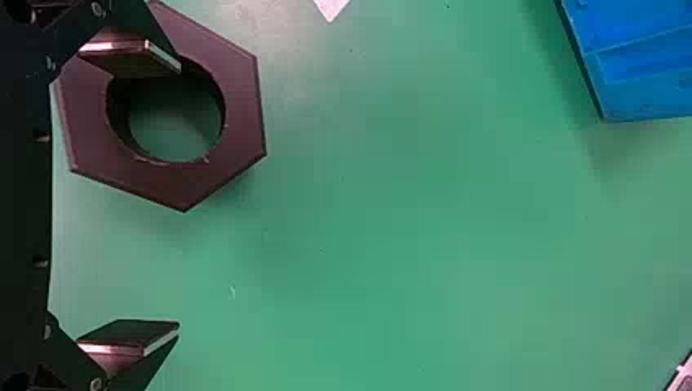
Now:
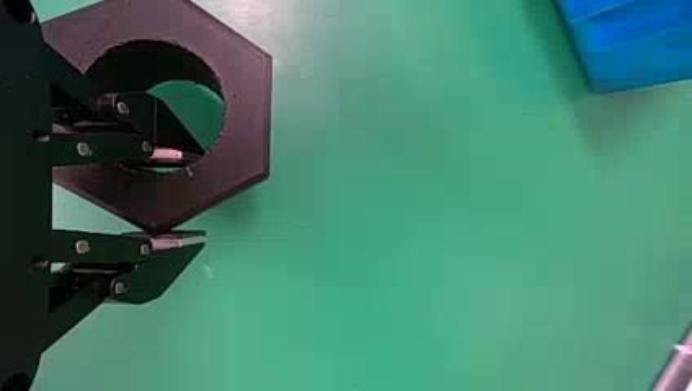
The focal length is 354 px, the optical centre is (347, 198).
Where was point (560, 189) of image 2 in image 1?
[568, 214]
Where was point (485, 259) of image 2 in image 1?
[493, 280]
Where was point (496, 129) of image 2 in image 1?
[509, 156]
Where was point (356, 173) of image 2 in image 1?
[375, 197]
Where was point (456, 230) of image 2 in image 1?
[466, 252]
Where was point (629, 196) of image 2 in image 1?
[634, 220]
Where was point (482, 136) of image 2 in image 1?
[495, 162]
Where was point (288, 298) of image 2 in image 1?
[306, 315]
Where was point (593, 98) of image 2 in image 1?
[603, 126]
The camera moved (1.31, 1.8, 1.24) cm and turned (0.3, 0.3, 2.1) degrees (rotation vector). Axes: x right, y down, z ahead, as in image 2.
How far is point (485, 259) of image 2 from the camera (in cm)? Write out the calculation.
Match in image 1: (493, 280)
Lens distortion: small
Without the rotation = (493, 280) rotated by (-0.3, -0.3, -2.1) degrees = (494, 276)
Disparity in y = 276 − 259 = 17 px
Pixels from centre = 276 − 198 = 78 px
Depth = (focal length × move down − pixels from centre × move ahead) ÷ disparity = (354 × 1.8 − 78 × 1.24) ÷ 17 = (637.2 − 96.72) ÷ 17 = 540.48 ÷ 17 = 31.8 cm
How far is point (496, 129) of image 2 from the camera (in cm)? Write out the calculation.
Match in image 1: (509, 156)
Lens distortion: small
Without the rotation = (509, 156) rotated by (-0.3, -0.3, -2.1) degrees = (505, 152)
Disparity in y = 152 − 129 = 23 px
Pixels from centre = 152 − 198 = -46 px
Depth = (focal length × move down − pixels from centre × move ahead) ÷ disparity = (354 × 1.8 − (-46) × 1.24) ÷ 23 = (637.2 − (-57.04)) ÷ 23 = 694.24 ÷ 23 = 30.2 cm
